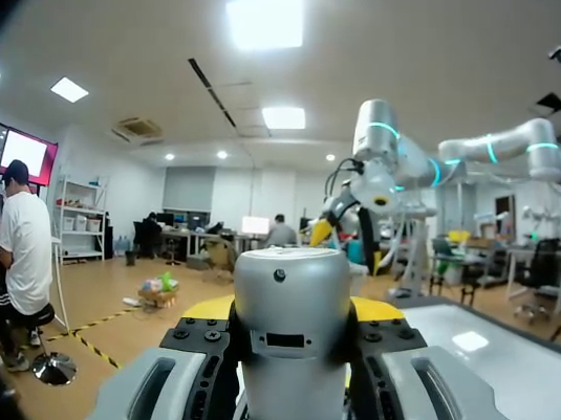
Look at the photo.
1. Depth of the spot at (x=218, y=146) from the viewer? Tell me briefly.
The camera is 4.22 m from the spot at (x=218, y=146).
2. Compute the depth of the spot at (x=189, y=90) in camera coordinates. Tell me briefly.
The depth is 2.41 m.
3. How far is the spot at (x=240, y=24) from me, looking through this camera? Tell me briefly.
It's roughly 1.34 m from the lens.
